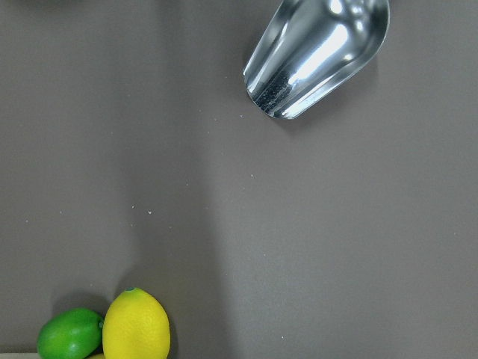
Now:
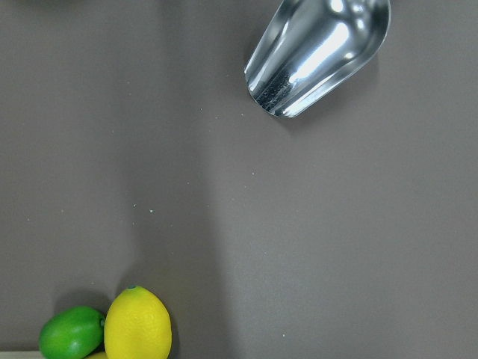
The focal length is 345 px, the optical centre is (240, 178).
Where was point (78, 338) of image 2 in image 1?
[76, 340]
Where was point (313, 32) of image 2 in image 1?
[312, 33]
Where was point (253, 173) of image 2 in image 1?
[252, 175]
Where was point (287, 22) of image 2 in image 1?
[287, 23]
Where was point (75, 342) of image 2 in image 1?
[73, 344]
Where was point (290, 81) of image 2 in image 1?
[289, 83]
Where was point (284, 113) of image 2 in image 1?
[284, 114]
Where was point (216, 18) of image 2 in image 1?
[215, 19]
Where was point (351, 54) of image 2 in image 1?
[350, 56]
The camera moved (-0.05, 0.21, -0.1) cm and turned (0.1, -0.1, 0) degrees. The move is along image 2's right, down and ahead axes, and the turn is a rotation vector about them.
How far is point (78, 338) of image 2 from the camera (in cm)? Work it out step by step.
Match in image 1: (76, 340)
Lens distortion: small
Corrected for the turn = (76, 340) rotated by (-0.1, 0.1, 0) degrees = (77, 341)
Disparity in y = 341 - 338 = 3 px, too small to triangulate
Depth ≈ 34.7 cm
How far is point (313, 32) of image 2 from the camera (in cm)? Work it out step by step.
Match in image 1: (312, 33)
Lens distortion: small
Corrected for the turn = (312, 33) rotated by (-0.1, 0.1, 0) degrees = (313, 34)
Disparity in y = 34 - 32 = 2 px, too small to triangulate
Depth ≈ 32.6 cm
